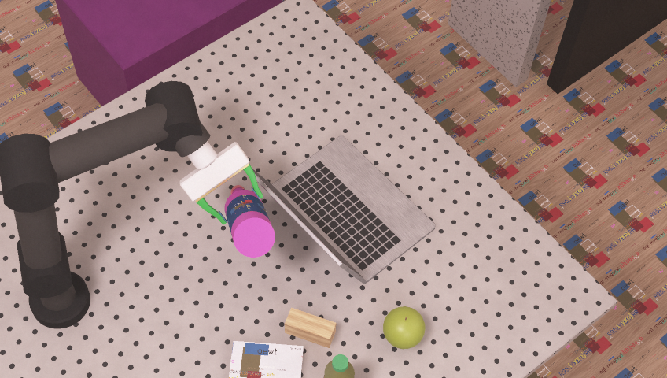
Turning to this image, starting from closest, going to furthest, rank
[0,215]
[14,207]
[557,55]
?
1. [14,207]
2. [0,215]
3. [557,55]

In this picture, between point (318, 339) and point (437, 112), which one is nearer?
point (318, 339)

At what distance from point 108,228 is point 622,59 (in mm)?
2067

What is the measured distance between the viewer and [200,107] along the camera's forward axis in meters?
2.45

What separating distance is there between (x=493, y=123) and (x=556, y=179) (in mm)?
282

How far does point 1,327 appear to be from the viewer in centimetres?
215.4

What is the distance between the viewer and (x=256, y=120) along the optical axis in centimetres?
243.6

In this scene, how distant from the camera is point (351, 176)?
92.51 inches

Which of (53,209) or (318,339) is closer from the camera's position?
(53,209)

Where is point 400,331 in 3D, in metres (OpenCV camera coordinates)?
(0.132, 0.278, 2.096)

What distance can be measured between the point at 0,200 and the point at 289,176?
24.62 inches

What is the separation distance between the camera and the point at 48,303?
2.11m

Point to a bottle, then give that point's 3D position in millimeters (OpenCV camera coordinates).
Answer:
(248, 223), at (-153, 62, 1928)

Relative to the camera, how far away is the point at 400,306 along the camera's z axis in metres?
2.14

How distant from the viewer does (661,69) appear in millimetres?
3621

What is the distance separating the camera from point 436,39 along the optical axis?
12.016 feet

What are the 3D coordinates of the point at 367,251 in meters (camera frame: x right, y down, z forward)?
(0.072, 0.132, 2.253)

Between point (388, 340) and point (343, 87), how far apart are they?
25.83 inches
